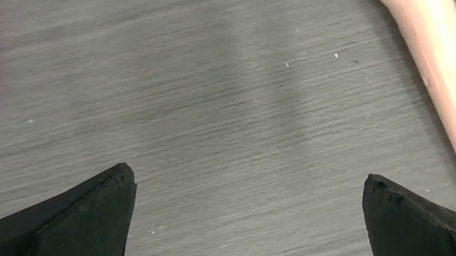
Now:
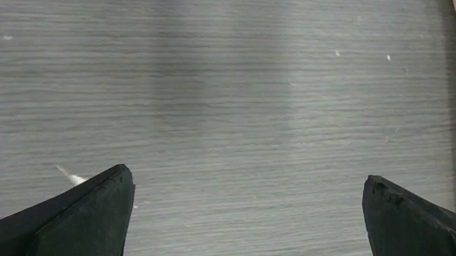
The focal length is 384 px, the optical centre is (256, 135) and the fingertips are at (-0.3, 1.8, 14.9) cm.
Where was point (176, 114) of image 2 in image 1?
[166, 149]
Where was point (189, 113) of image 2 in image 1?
[176, 145]
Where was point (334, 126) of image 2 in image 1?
[304, 127]
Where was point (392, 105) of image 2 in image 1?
[355, 96]
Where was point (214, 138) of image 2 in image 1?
[202, 161]
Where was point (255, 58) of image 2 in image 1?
[216, 87]
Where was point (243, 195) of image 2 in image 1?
[241, 205]
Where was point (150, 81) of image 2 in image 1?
[139, 127]
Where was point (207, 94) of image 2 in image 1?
[186, 126]
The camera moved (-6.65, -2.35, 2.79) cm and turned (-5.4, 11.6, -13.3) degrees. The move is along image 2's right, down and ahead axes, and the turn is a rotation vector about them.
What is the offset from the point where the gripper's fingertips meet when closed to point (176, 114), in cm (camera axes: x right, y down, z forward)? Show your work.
Same point in image 1: (166, 149)
Lens distortion: small
Without the rotation = (166, 149) rotated by (5.4, -11.6, 13.3) degrees = (82, 80)
Parallax in x = 82 - 176 = -94 px
Pixels from centre = 82 - 256 = -174 px
Depth = (focal length * move right - pixels from centre * move ahead) / parallax = (384 * (-6.65) - (-174) * 2.79) / (-94) = (-2553.6 - (-485.46)) / (-94) = -2068.14 / (-94) = 22.0 cm
Right of the camera = (x - centre x) * depth / focal length = (176 - 256) * 22.0 / 384 = -4.6 cm
Down from the camera = (y - centre y) * depth / focal length = (114 - 135) * 22.0 / 384 = -1.2 cm
Offset = (right, down, depth) - fingertips = (-4.6, -1.2, 22.0) - (-0.3, 1.8, 14.9) = (-4.3, -3.0, 7.1) cm
Would the fingertips close on that exact spot? no
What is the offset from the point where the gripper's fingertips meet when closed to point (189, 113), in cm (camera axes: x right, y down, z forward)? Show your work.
Same point in image 1: (176, 145)
Lens distortion: small
Without the rotation = (176, 145) rotated by (5.4, -11.6, 13.3) degrees = (94, 79)
Parallax in x = 94 - 189 = -95 px
Pixels from centre = 94 - 256 = -162 px
Depth = (focal length * move right - pixels from centre * move ahead) / parallax = (384 * (-6.65) - (-162) * 2.79) / (-95) = (-2553.6 - (-451.98)) / (-95) = -2101.62 / (-95) = 22.1 cm
Right of the camera = (x - centre x) * depth / focal length = (189 - 256) * 22.1 / 384 = -3.9 cm
Down from the camera = (y - centre y) * depth / focal length = (113 - 135) * 22.1 / 384 = -1.3 cm
Offset = (right, down, depth) - fingertips = (-3.9, -1.3, 22.1) - (-0.3, 1.8, 14.9) = (-3.6, -3.1, 7.2) cm
Would the fingertips close on that exact spot? no
